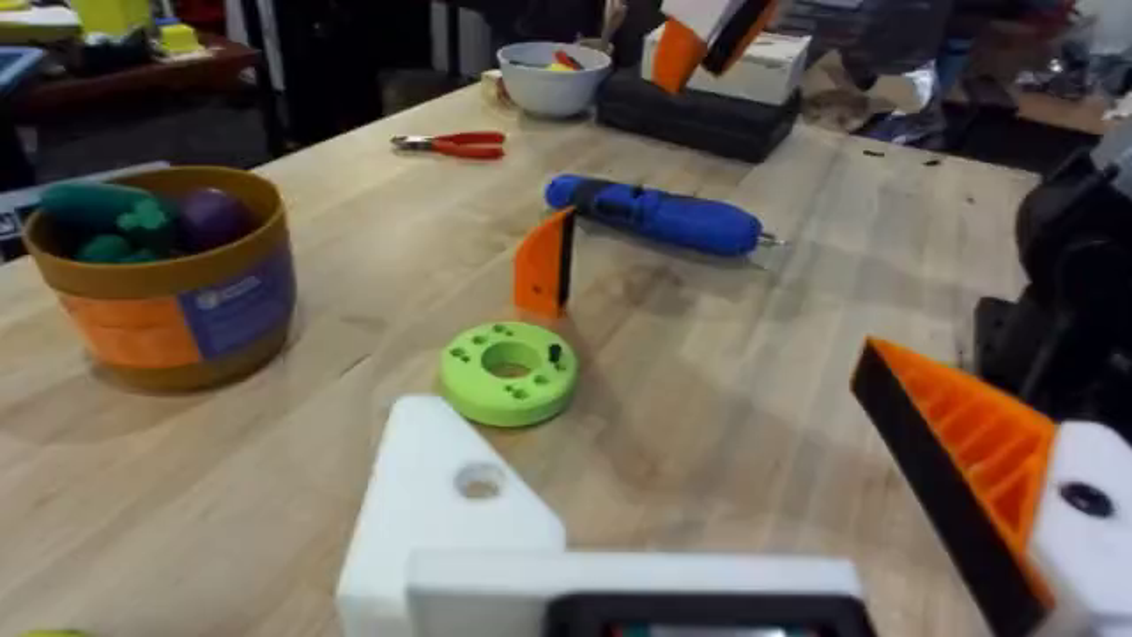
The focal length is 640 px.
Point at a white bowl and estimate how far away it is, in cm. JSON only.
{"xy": [552, 80], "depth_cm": 81.6}
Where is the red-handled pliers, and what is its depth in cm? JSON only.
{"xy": [451, 142], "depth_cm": 76.9}
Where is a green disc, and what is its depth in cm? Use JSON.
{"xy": [510, 374], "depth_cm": 43.3}
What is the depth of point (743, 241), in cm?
56.4
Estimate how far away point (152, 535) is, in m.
0.323
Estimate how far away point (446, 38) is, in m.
2.804
